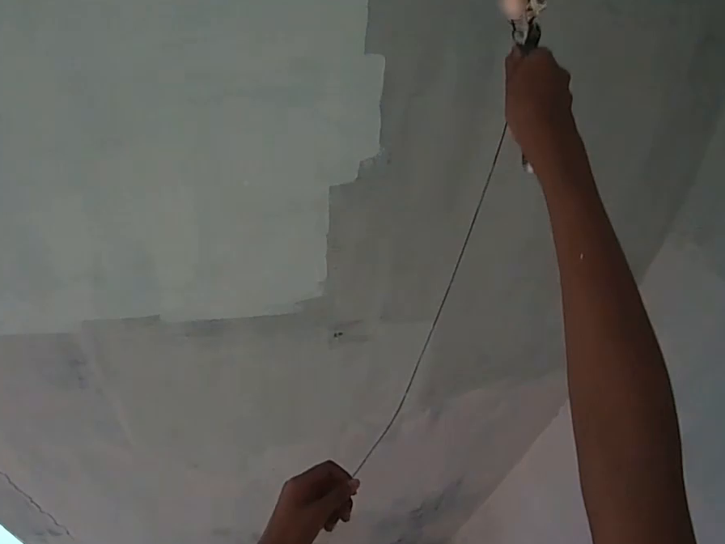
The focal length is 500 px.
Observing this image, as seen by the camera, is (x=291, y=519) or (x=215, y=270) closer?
(x=291, y=519)

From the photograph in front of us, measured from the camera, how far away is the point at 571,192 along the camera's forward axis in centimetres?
35.9

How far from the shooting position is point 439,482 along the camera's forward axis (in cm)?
149.3

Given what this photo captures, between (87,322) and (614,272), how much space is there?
67.2 centimetres

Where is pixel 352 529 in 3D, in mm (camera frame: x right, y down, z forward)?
(-8, 898, 1568)

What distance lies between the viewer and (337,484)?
1.636 feet

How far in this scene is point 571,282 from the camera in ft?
1.140

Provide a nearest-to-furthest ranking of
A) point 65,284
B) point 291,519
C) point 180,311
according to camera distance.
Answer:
point 291,519 < point 65,284 < point 180,311

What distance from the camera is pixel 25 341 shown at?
24.75 inches

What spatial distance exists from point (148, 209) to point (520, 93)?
43.3 centimetres

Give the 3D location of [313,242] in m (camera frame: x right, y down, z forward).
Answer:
(-0.067, -0.040, 0.680)

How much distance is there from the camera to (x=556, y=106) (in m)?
0.392

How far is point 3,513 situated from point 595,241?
4.847 feet

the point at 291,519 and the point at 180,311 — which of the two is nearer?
the point at 291,519

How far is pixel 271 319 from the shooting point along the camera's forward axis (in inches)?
30.07

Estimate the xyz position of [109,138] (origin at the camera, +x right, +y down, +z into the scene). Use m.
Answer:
(-0.272, -0.147, 0.475)

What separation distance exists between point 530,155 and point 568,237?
80mm

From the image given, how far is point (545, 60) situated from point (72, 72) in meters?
0.467

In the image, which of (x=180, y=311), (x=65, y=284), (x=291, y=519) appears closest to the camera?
(x=291, y=519)

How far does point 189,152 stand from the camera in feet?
1.715

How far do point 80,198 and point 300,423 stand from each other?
0.641 metres

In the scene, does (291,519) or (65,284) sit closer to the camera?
(291,519)

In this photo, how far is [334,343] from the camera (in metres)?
0.839
